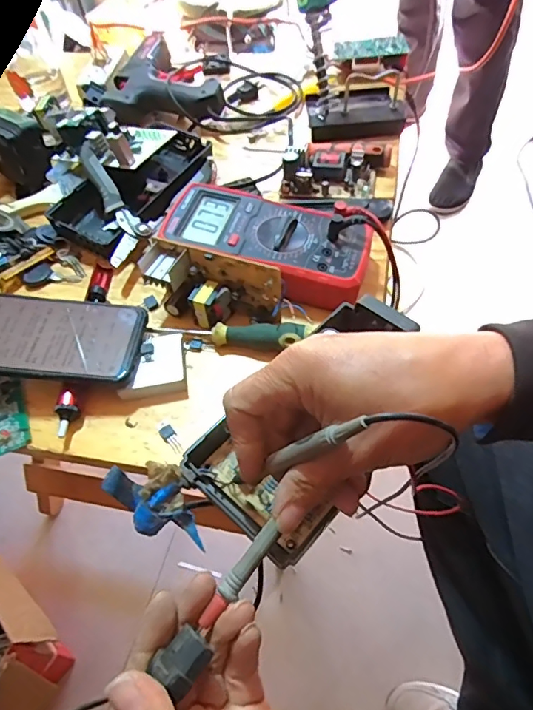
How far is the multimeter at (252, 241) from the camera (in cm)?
43.4
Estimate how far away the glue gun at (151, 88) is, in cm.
63.7
